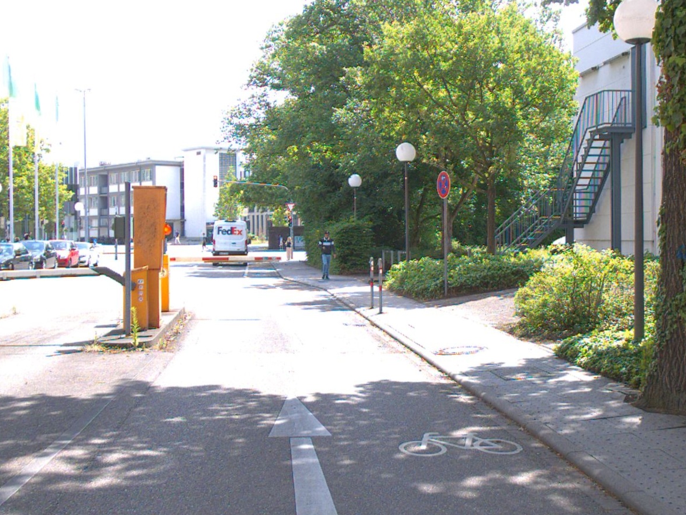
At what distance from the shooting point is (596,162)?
97.2 feet

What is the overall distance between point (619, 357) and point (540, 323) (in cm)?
359

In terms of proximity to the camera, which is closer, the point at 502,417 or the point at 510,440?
the point at 510,440

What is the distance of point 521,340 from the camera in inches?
512

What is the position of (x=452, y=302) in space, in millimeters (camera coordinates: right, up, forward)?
(2383, -932, 20454)

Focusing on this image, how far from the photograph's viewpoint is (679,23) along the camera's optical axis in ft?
23.7

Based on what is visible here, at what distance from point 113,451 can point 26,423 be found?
4.37 ft

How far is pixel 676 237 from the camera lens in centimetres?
745

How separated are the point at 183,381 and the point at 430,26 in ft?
54.2

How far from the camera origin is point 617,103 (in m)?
27.8

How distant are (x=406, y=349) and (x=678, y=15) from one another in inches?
269

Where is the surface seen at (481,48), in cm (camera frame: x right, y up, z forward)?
(341, 493, 2311)

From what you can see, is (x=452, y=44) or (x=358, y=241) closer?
(x=452, y=44)

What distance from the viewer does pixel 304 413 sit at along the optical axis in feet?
26.6

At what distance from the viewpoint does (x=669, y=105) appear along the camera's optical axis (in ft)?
24.9

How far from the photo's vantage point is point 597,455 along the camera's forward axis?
6376 millimetres

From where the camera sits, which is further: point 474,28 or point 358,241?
point 358,241

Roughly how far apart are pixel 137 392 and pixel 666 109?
538cm

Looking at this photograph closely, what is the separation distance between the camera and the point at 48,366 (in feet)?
35.8

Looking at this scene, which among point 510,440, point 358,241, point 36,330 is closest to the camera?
point 510,440

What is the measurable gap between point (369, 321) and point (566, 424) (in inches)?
412

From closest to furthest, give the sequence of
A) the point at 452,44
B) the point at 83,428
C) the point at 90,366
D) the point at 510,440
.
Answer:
1. the point at 510,440
2. the point at 83,428
3. the point at 90,366
4. the point at 452,44

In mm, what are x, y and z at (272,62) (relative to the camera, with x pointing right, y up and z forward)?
(-4094, 10798, 54983)
